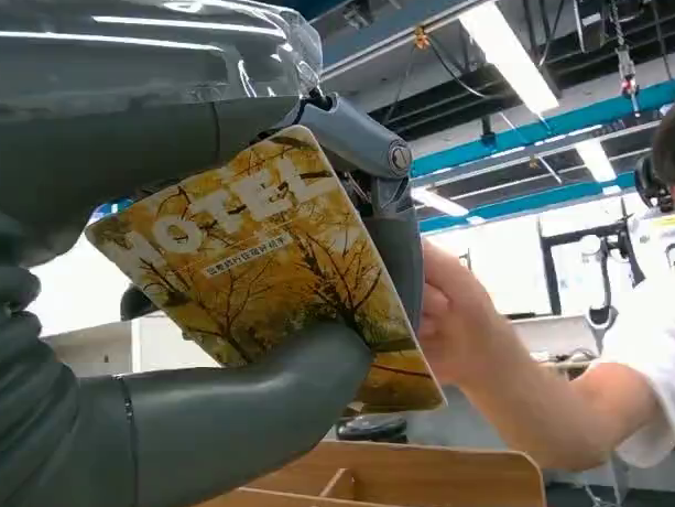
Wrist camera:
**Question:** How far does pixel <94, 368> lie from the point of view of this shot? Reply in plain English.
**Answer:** Measured from the camera, pixel <94, 368> is 91 centimetres away.

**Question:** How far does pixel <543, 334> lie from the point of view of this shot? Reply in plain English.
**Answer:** Pixel <543, 334> sits 302 centimetres from the camera.

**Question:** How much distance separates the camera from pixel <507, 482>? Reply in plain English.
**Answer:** In this image, the depth of pixel <507, 482> is roughly 20 centimetres.

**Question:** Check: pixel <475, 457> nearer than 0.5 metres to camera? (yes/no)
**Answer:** Yes.

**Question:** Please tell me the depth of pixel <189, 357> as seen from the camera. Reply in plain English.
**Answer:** The camera sees pixel <189, 357> at a depth of 55 centimetres.

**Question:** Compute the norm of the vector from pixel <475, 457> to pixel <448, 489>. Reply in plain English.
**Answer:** Pixel <475, 457> and pixel <448, 489> sit about 2 centimetres from each other.

